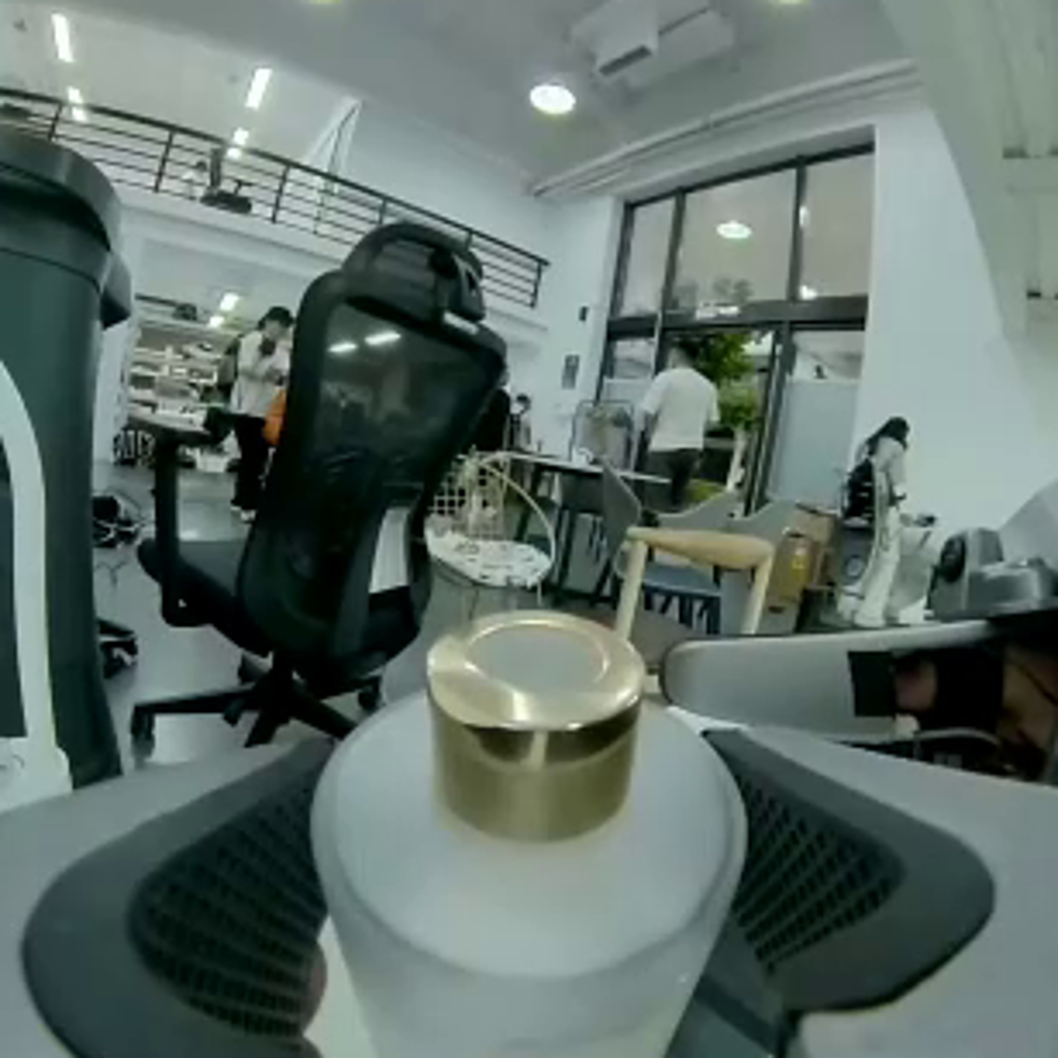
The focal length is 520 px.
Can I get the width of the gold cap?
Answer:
Approx. 0.025 m
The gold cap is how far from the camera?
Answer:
Approx. 0.063 m
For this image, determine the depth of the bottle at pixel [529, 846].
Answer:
Approx. 0.062 m
